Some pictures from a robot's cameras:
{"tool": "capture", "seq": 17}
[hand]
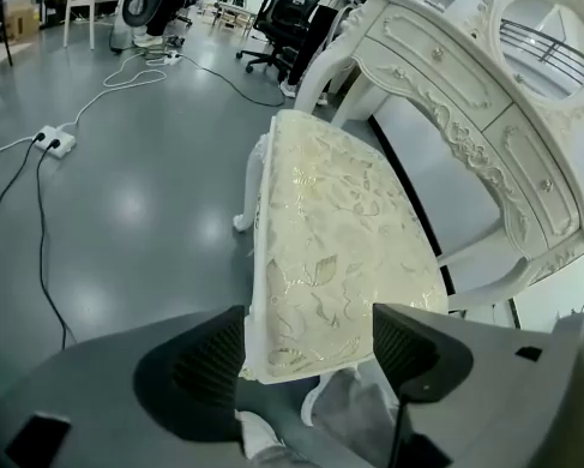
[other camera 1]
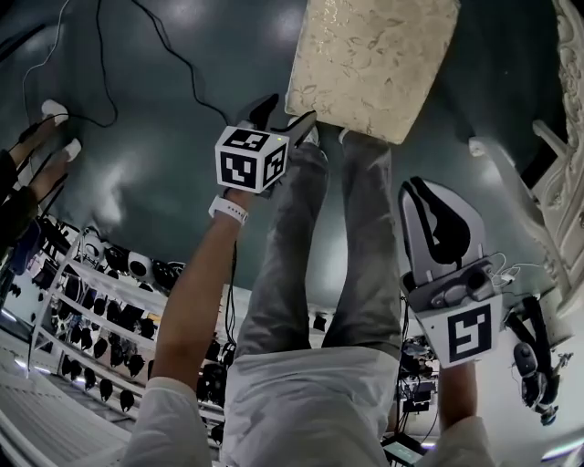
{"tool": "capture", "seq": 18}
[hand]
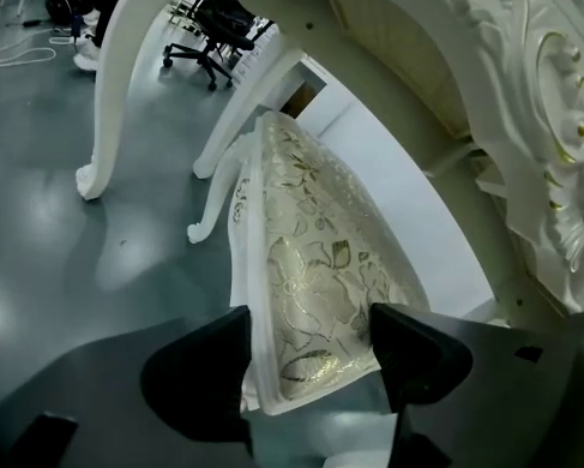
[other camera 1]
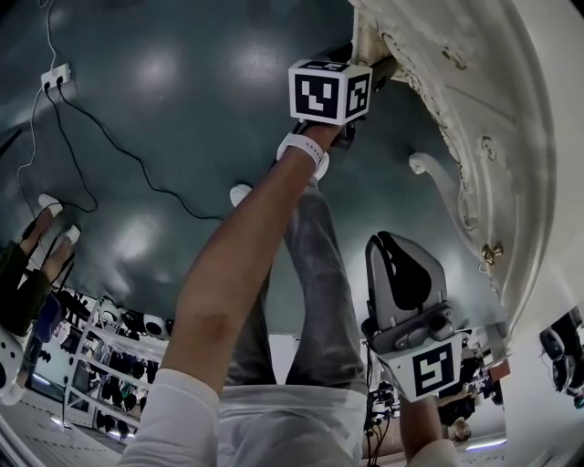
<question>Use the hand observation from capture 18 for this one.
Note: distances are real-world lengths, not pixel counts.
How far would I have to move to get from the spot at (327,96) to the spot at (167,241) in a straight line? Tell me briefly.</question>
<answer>Approximately 1.486 m.</answer>
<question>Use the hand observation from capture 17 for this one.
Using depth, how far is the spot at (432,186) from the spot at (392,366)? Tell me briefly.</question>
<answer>My estimate is 1.408 m.</answer>
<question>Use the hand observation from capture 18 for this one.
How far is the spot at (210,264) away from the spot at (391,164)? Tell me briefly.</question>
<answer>Best guess: 1.067 m.</answer>
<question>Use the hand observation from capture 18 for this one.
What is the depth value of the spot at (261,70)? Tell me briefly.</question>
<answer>Depth: 0.316 m.</answer>
